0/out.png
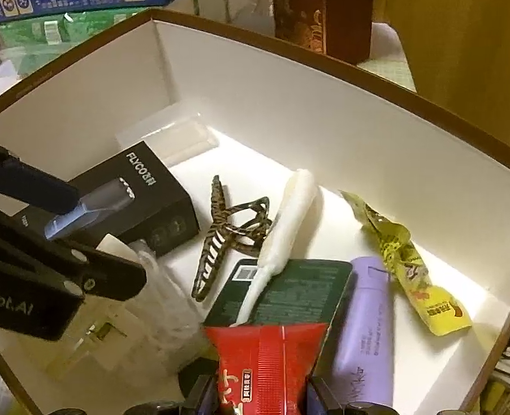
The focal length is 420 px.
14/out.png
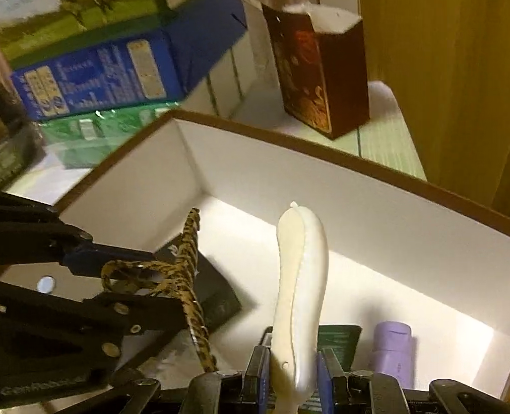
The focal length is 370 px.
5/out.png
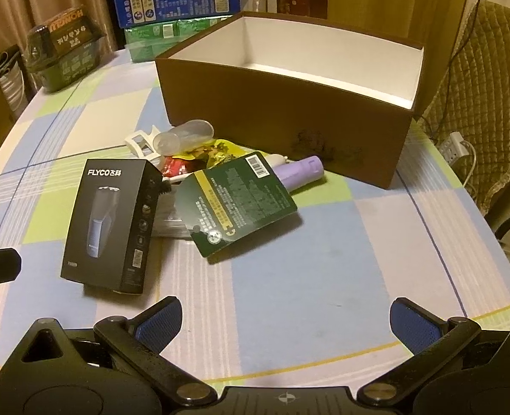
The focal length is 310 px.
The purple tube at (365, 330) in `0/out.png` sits 22.9 centimeters from the camera.
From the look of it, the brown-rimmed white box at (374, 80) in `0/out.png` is 23.6 centimeters from the camera.
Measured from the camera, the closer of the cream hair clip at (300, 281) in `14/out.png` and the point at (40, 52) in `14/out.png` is the cream hair clip at (300, 281) in `14/out.png`.
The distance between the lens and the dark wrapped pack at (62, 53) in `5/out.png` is 55.1 centimeters.
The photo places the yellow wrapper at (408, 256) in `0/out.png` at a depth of 24.1 centimeters.
